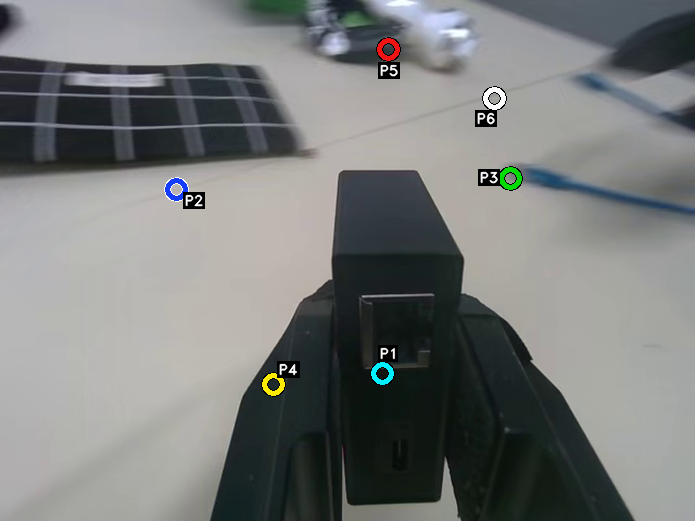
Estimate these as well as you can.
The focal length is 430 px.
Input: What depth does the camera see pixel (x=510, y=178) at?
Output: Roughly 0.299 metres
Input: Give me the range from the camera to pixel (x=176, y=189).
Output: Roughly 0.249 metres
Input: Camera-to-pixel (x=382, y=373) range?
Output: Roughly 0.071 metres
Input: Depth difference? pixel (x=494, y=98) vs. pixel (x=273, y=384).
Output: Roughly 0.337 metres
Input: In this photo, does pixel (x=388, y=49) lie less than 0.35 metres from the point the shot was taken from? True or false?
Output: False
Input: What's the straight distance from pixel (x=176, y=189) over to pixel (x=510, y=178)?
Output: Roughly 0.220 metres
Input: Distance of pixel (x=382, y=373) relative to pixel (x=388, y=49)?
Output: Roughly 0.466 metres
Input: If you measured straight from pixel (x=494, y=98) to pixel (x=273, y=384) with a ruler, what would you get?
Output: Roughly 0.407 metres
